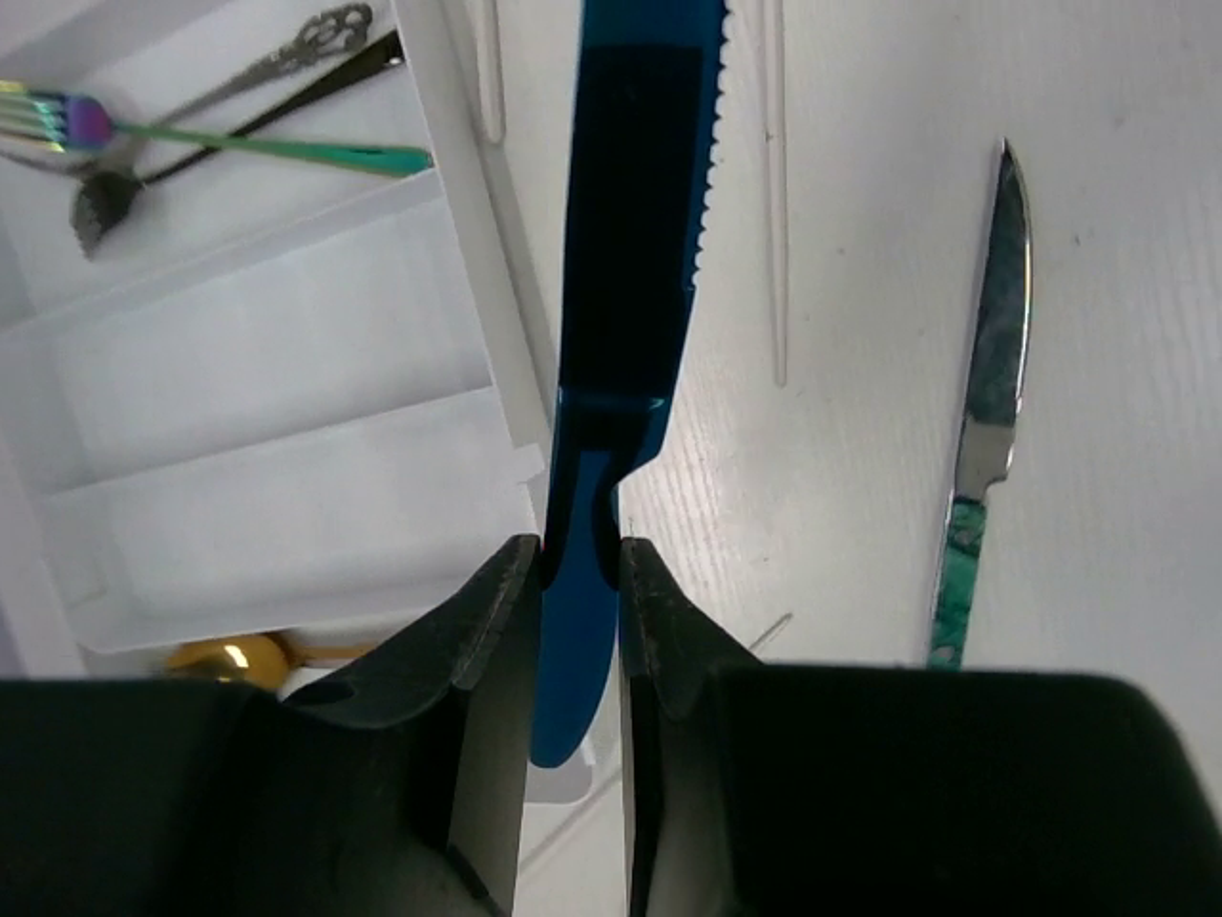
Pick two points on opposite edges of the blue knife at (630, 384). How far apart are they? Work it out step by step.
Physical size ≈ 1.9 cm
Endpoints: (559, 378), (675, 388)
Size in the image = √((675 - 559)² + (388 - 378)²) = 116 px
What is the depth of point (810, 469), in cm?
28.3
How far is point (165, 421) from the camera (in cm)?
36.8
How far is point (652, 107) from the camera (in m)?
0.100
